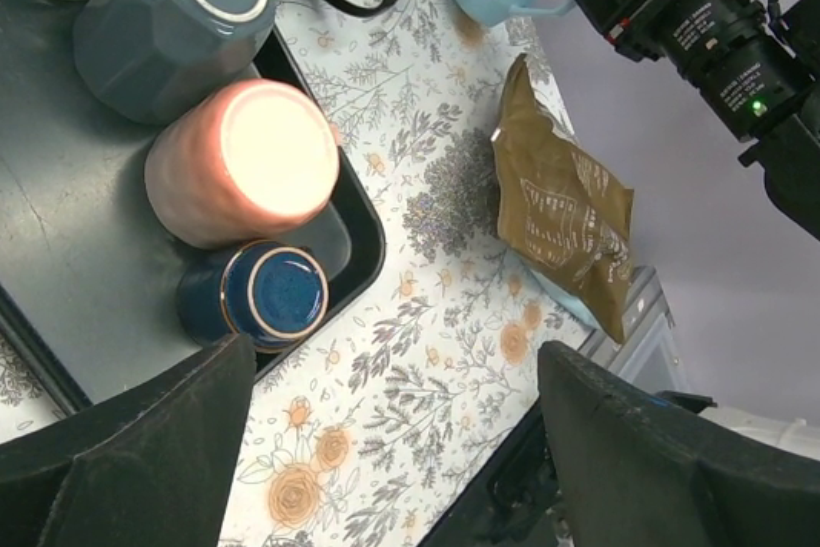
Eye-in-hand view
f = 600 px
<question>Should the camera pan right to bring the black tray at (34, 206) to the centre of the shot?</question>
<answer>No</answer>
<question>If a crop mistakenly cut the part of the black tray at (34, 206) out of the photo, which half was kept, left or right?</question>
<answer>Right</answer>
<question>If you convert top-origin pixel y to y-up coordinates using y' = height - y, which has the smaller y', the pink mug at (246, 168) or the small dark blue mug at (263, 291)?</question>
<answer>The small dark blue mug</answer>
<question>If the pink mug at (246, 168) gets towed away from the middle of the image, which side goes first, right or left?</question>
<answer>Left</answer>
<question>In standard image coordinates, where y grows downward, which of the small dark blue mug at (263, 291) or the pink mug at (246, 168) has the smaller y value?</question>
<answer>The pink mug</answer>
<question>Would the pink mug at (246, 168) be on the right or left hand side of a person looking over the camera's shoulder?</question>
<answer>Left</answer>
